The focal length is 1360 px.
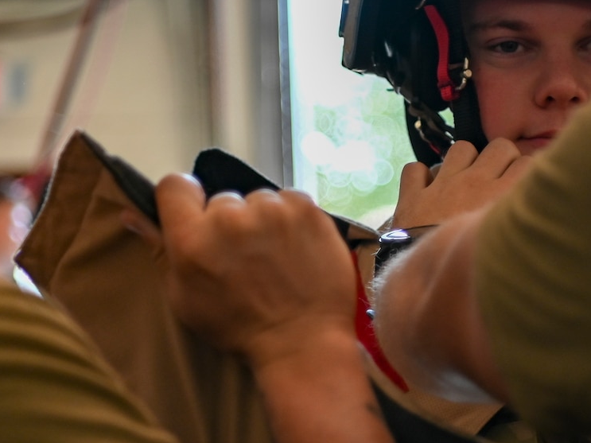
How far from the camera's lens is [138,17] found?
18.8 feet

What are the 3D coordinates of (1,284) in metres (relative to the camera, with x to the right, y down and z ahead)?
(-0.21, 0.04, 0.97)

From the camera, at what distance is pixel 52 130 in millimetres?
5568

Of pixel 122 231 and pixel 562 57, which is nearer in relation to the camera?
pixel 122 231

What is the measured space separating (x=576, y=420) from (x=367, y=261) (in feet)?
2.30

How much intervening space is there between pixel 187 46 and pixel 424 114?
3.78 metres

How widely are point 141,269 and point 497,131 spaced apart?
0.78m

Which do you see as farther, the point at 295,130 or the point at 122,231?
the point at 295,130

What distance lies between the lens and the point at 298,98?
551 centimetres

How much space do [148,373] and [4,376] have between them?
0.97 ft

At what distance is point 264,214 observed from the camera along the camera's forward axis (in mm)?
1174

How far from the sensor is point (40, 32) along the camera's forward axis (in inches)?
230

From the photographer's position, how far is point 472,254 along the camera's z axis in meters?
0.94

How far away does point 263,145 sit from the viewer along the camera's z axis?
5.49 m

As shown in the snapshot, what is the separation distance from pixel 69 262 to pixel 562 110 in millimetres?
828

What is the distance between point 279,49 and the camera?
18.0ft

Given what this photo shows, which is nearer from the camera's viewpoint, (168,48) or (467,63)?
(467,63)

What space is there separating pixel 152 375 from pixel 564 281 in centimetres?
48

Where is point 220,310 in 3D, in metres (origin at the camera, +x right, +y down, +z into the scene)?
(-0.06, 0.08, 1.16)

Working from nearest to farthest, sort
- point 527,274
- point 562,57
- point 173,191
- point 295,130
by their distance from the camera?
1. point 527,274
2. point 173,191
3. point 562,57
4. point 295,130

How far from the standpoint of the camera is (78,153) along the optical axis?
1.27m

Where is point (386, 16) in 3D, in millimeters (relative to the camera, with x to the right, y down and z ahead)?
(137, -307, 2019)

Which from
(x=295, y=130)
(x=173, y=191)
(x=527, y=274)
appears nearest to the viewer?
(x=527, y=274)
